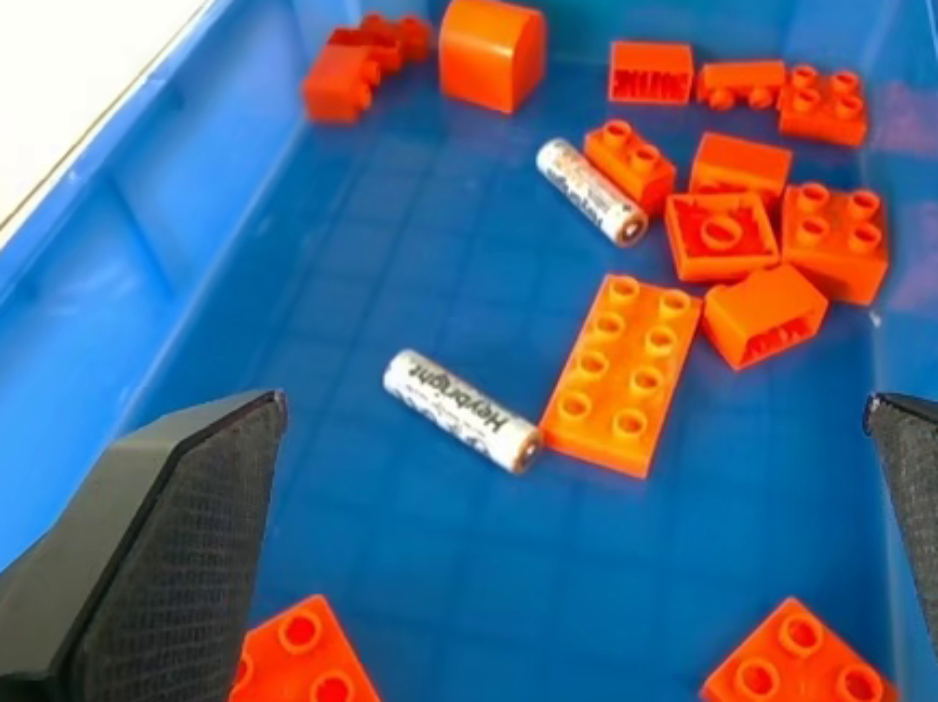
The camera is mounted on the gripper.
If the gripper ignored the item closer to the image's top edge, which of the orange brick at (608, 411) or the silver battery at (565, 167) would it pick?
the orange brick
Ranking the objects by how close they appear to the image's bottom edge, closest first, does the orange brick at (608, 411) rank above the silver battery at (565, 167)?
yes
